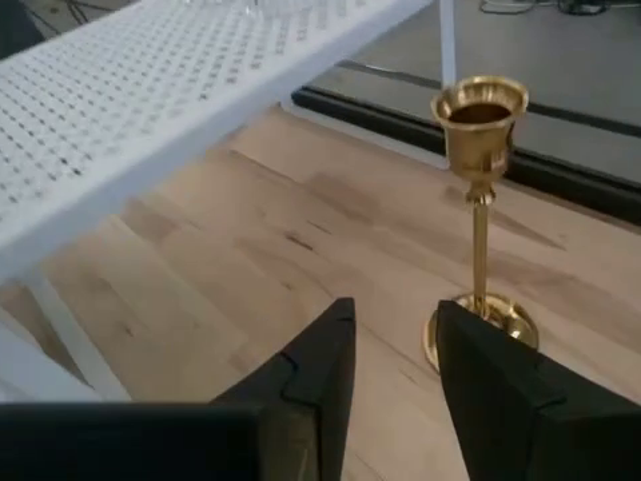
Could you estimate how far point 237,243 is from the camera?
36.4 centimetres

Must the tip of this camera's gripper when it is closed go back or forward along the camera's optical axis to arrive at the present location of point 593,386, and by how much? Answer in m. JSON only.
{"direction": "back", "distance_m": 0.048}

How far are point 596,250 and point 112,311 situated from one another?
354 millimetres

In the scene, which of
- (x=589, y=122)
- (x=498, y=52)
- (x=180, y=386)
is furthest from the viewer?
(x=498, y=52)

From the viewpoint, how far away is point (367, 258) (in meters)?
0.320

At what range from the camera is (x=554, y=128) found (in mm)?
1705

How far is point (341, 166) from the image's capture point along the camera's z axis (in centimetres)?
40.4

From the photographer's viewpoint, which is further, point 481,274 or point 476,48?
point 476,48

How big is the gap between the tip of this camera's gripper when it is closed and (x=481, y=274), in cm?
12.9

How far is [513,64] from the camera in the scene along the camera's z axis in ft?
6.938

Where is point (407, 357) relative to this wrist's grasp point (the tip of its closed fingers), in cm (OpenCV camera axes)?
(3.4, 5.2, 15.3)

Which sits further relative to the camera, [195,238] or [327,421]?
[195,238]

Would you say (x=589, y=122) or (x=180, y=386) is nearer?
(x=180, y=386)

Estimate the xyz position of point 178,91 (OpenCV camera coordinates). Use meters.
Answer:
(-0.069, -0.073, 0.219)

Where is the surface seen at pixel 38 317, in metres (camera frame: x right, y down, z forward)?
(-0.222, 0.061, 0.359)

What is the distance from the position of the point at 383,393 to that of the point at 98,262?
0.902ft

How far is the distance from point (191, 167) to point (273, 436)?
0.447 meters

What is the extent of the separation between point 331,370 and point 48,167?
17.7cm

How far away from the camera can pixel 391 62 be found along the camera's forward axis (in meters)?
2.419

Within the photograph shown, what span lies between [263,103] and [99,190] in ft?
0.269

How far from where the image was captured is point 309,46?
0.223 m

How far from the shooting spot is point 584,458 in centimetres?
4.5

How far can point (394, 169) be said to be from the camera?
1.257 ft

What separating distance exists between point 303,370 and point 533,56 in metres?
2.527

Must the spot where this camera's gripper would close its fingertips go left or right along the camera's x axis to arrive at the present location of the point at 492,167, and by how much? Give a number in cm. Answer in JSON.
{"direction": "right", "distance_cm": 4.1}

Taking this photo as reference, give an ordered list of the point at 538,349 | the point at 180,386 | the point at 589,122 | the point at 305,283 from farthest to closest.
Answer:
the point at 589,122 → the point at 305,283 → the point at 180,386 → the point at 538,349

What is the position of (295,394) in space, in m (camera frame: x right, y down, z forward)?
(-0.003, 0.022, 0.061)
